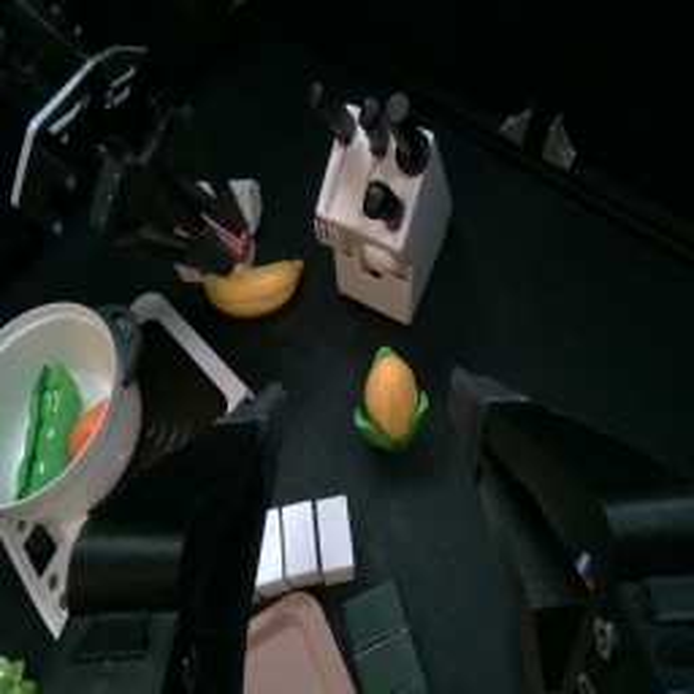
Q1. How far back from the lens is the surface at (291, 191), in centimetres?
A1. 51.1 centimetres

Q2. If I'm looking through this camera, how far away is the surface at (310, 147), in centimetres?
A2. 53.6 centimetres

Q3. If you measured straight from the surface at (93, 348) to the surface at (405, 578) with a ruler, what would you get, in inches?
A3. 12.4 inches

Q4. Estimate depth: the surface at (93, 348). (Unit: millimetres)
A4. 390 millimetres

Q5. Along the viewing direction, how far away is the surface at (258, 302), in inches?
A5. 16.3 inches

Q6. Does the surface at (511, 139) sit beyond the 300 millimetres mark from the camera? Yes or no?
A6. yes

